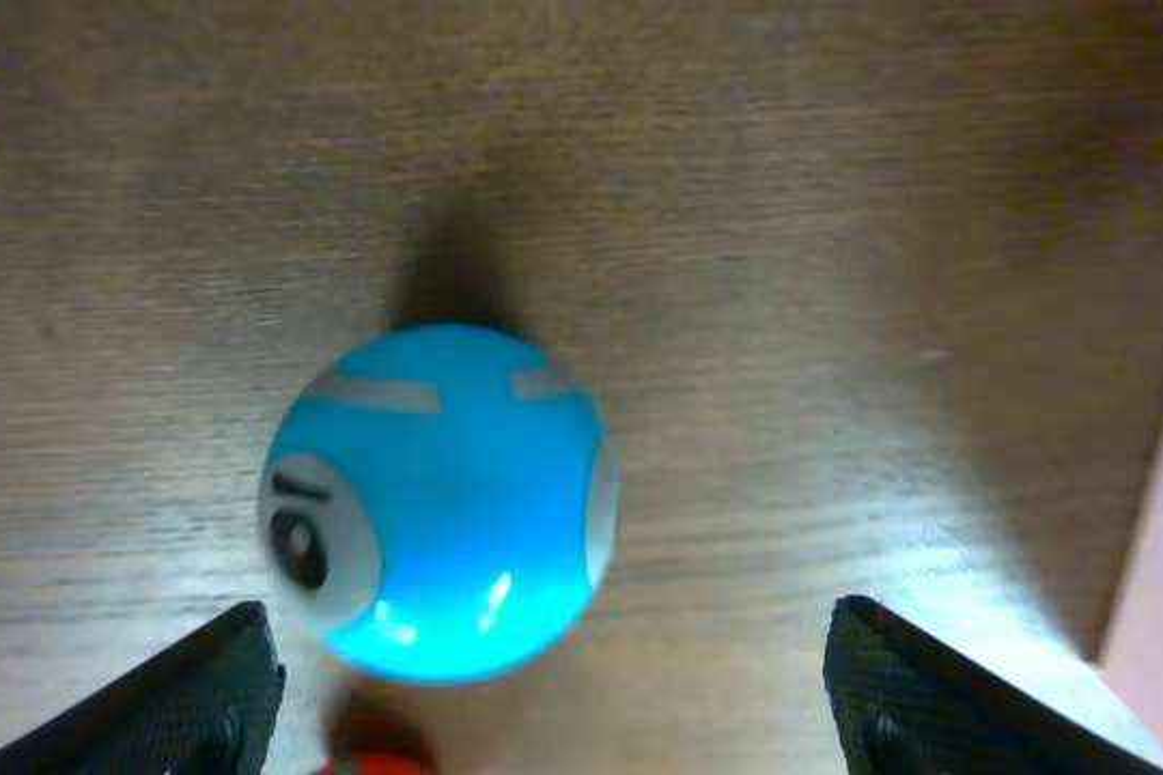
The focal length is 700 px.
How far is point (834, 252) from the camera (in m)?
0.138
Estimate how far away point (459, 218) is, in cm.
13.7
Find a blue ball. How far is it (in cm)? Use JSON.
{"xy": [440, 483], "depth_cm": 10.0}
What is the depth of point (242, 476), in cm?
16.1
